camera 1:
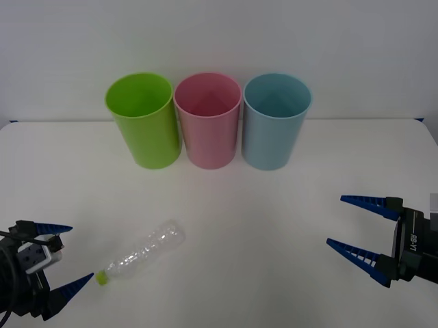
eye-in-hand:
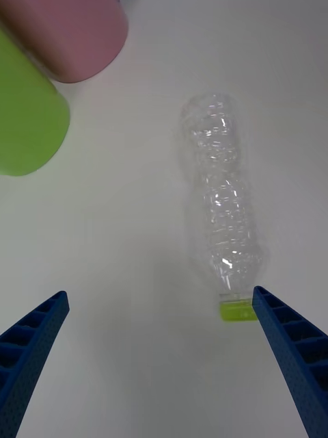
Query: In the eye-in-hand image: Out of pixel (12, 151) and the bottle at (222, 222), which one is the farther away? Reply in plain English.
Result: Pixel (12, 151), I'd say.
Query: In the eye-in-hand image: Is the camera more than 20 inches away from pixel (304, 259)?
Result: no
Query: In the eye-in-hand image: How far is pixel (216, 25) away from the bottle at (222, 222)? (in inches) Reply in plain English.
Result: It comes to 10.6 inches.
